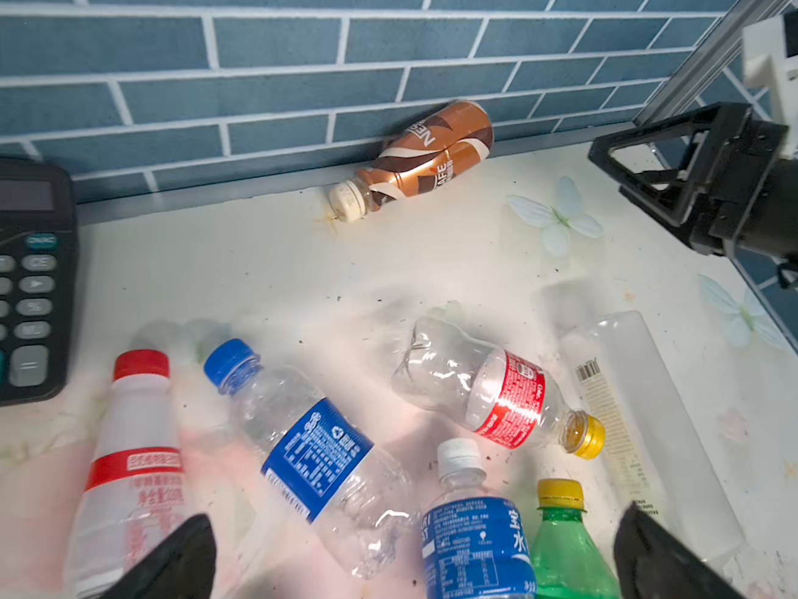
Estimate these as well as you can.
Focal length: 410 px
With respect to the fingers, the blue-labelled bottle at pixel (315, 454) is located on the left.
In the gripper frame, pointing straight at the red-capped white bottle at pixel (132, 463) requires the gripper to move down.
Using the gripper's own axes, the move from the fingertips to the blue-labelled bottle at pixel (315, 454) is 53 mm left, 92 mm down and 108 mm forward.
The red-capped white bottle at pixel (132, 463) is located 197 mm from the end effector's fingertips.
